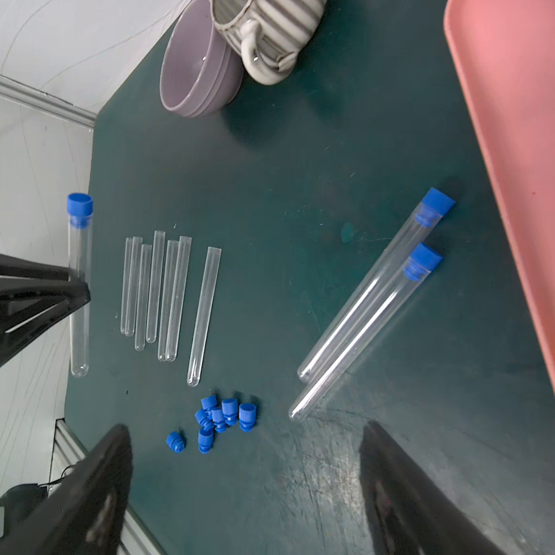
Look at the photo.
is the open tubes near [155, 288] on the gripper's right side
Format: JSON
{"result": false}
how far up or down should you move the gripper, in its own frame, to line up on the pink tray near [525, 179] (cm)? Round it. Format: JSON Count down as positive.
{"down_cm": -5}
I need the approach-axis distance from the fingertips to the pink tray near [525, 179]. Use cm. Round it. Format: JSON
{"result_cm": 11}
Need to know: does aligning with the pink tray near [525, 179] require a leftward move of the jaws? Format: JSON
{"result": false}
